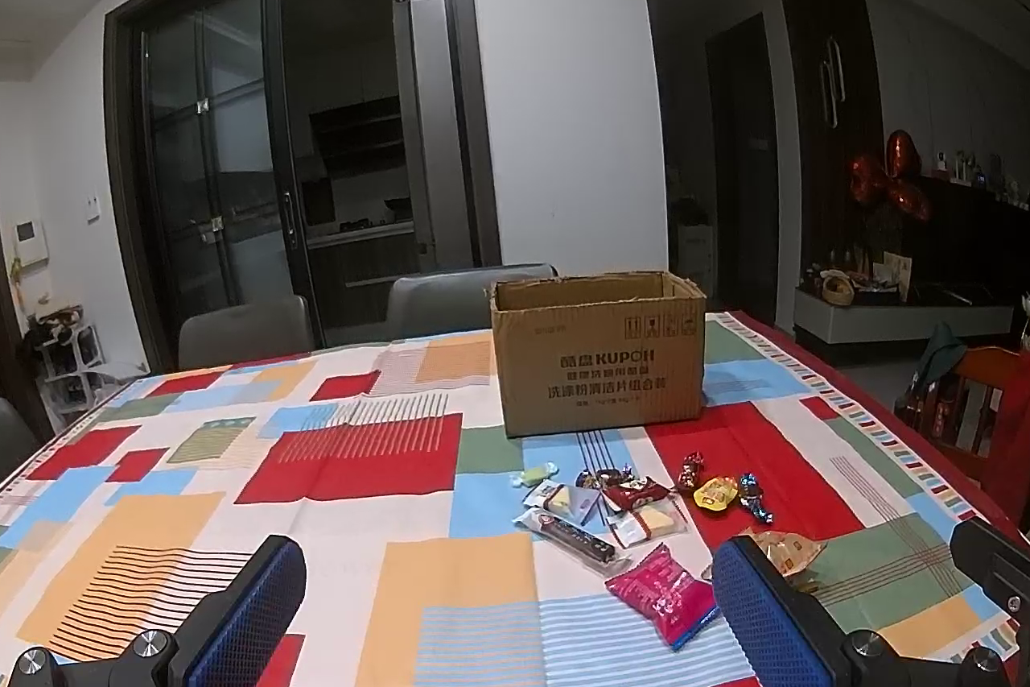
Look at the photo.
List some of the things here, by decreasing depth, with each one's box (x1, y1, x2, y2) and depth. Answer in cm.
- red balloon: [849, 153, 888, 206]; 203.0 cm
- red balloon: [888, 180, 931, 222]; 188.4 cm
- gray chair: [387, 264, 558, 339]; 102.8 cm
- gray chair: [178, 296, 315, 370]; 100.8 cm
- cardboard box: [492, 271, 706, 437]; 52.2 cm
- red wrapped candy: [603, 477, 671, 511]; 42.6 cm
- yellow wrapped candy: [693, 477, 738, 512]; 40.8 cm
- dark snack bar: [517, 509, 617, 565]; 39.1 cm
- pink snack package: [605, 543, 719, 650]; 30.2 cm
- brown snack package: [750, 531, 826, 579]; 30.1 cm

